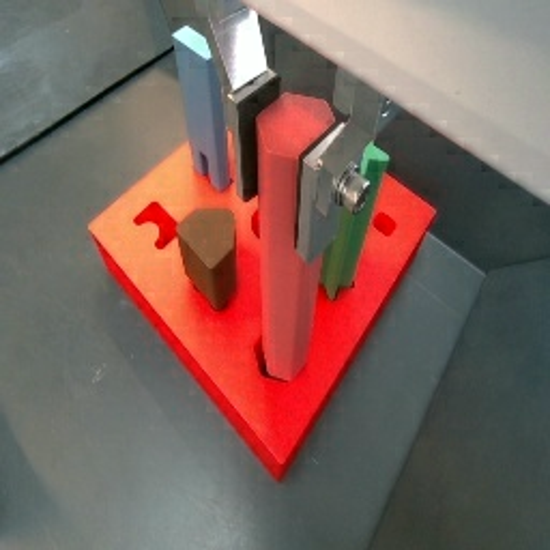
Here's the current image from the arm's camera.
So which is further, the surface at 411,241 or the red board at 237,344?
the surface at 411,241
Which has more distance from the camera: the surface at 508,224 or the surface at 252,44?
the surface at 508,224
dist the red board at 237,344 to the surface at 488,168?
around 263 millimeters
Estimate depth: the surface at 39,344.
around 302 millimeters
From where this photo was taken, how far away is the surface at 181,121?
around 446 millimeters
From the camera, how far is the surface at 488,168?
around 311 millimeters
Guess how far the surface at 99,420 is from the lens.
around 275 millimeters
